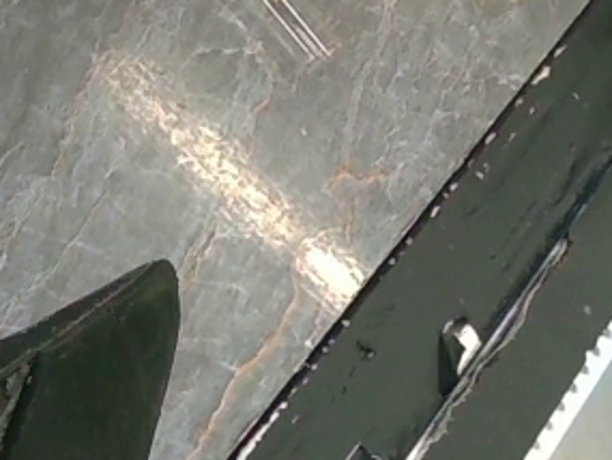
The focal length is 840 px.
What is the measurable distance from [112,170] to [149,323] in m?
0.181

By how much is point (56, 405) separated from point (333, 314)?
0.806 ft

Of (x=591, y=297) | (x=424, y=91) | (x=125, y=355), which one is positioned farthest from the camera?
(x=591, y=297)

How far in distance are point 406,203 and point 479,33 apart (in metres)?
0.085

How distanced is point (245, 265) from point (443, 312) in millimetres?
92

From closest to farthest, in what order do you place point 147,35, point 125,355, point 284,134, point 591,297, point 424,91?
1. point 125,355
2. point 147,35
3. point 284,134
4. point 424,91
5. point 591,297

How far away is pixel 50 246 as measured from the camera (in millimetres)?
304

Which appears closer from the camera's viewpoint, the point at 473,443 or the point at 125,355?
the point at 125,355

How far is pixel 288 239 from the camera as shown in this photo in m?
0.339

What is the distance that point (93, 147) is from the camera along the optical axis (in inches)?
12.13

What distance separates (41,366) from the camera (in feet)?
0.336

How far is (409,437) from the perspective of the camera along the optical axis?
1.187 ft

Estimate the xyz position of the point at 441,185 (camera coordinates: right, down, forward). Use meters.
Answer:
(0.060, -0.019, 0.365)

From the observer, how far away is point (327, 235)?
0.345 meters

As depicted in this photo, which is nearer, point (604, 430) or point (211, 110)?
point (211, 110)

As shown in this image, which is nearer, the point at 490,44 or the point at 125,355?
the point at 125,355

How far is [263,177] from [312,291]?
0.165 ft

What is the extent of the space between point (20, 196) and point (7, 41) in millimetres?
52

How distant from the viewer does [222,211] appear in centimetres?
32.7

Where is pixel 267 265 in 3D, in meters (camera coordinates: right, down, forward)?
(-0.014, 0.013, 0.336)

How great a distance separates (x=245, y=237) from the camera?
33.1cm

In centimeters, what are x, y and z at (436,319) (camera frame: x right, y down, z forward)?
(5.7, 3.9, 36.5)

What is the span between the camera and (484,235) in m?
0.374
